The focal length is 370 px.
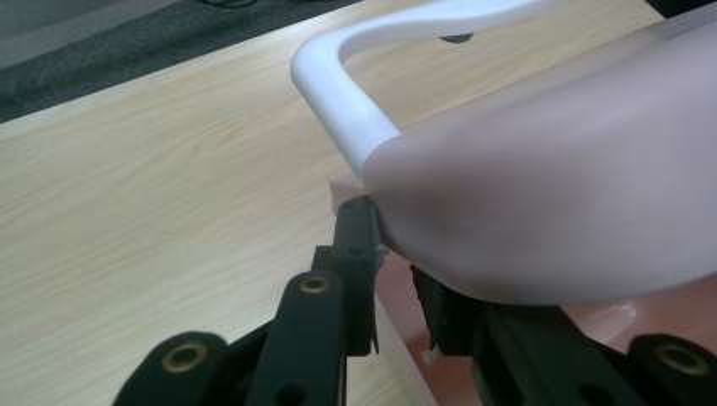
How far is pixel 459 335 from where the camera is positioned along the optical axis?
80mm

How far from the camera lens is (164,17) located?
1222mm

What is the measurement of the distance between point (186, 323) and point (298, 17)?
121.6 centimetres

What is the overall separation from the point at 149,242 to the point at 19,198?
12.8 centimetres

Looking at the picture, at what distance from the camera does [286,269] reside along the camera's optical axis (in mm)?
312

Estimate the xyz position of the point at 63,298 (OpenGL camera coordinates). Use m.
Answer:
(-0.239, -0.077, -0.294)

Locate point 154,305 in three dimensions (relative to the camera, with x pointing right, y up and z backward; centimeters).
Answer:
(-16.5, -8.2, -29.5)

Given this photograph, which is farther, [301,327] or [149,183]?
[149,183]

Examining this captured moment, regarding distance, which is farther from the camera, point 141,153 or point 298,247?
point 141,153

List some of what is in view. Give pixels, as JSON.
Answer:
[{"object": "white handle", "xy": [364, 110]}]

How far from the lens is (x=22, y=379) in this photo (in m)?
0.271

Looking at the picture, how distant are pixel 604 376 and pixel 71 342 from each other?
0.355 m

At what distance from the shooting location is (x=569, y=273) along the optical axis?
61 millimetres

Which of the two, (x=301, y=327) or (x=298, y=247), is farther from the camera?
(x=298, y=247)

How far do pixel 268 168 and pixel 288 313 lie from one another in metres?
0.298

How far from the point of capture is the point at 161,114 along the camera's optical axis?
365 mm

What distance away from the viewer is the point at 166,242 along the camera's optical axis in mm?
315

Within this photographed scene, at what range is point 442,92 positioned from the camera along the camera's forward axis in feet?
1.284
